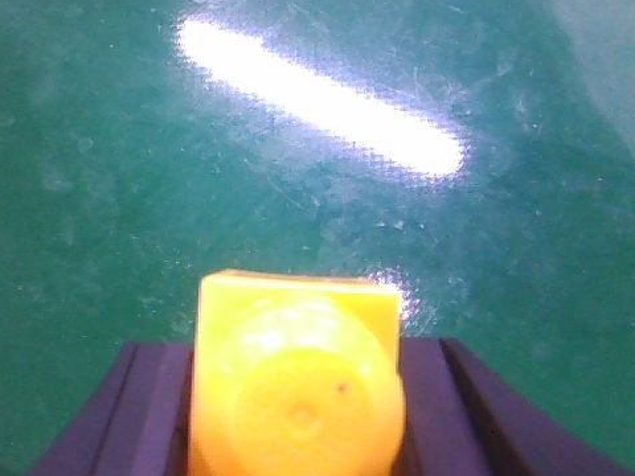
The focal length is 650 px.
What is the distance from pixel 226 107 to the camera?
1.144ft

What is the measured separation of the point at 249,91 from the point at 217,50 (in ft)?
0.102

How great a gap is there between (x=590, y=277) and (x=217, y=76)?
222mm

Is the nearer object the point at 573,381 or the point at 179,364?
the point at 179,364

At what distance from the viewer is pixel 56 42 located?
0.345 m

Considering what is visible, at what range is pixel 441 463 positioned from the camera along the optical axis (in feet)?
0.294

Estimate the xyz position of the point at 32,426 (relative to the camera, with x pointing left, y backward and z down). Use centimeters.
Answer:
(12.1, -27.9, 8.0)

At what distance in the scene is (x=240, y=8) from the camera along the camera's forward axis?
0.374 m

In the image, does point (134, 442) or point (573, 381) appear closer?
point (134, 442)

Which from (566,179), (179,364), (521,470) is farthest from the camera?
(566,179)

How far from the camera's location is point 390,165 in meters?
0.353

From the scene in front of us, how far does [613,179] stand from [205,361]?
1.085 ft

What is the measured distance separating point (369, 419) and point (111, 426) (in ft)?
0.117

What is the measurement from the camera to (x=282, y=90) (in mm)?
359

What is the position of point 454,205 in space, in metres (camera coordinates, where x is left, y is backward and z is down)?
(-0.072, -0.350, -0.017)

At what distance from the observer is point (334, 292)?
103 millimetres

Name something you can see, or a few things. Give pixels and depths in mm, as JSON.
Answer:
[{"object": "brick", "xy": [295, 361], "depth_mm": 92}]

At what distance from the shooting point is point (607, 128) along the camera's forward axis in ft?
1.260
